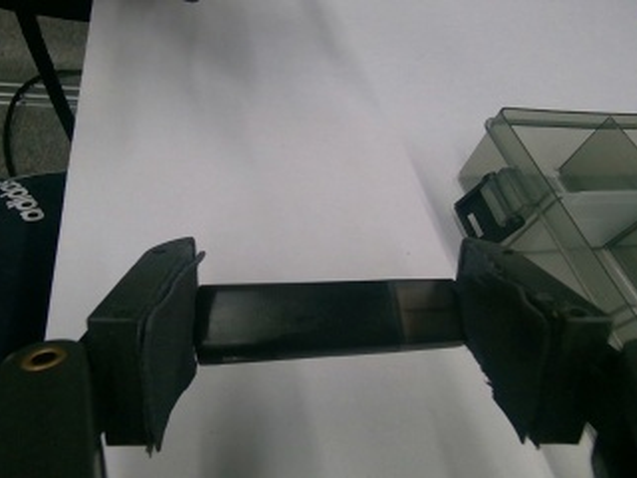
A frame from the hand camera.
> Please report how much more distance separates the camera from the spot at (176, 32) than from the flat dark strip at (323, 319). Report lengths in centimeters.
15.6 centimetres.
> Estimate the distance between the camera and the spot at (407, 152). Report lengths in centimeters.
22.8 centimetres.
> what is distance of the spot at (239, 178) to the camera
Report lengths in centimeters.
19.1 centimetres.
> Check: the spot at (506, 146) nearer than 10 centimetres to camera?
No.
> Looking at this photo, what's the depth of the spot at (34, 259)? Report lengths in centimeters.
22.8 centimetres.
